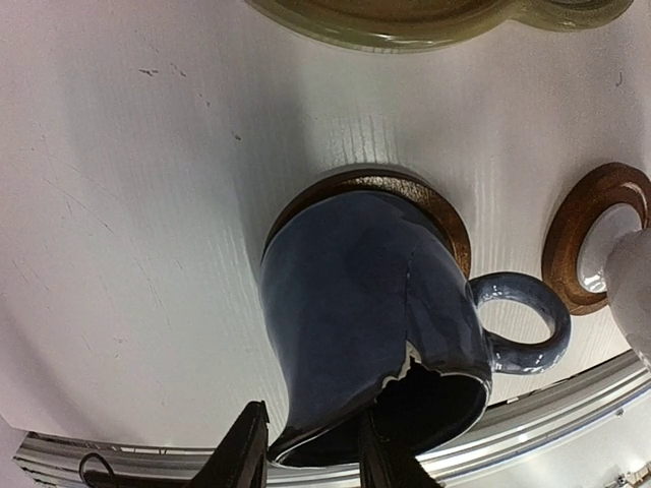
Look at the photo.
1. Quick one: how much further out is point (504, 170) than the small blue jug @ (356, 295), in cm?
4.9cm
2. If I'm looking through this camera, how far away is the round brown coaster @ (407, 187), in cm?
15.6cm
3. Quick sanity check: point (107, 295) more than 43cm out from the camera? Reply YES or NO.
NO
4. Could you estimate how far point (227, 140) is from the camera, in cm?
14.8cm
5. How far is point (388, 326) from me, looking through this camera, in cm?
9.8cm
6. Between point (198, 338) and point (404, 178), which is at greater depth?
point (198, 338)
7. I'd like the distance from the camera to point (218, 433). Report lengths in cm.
23.7cm
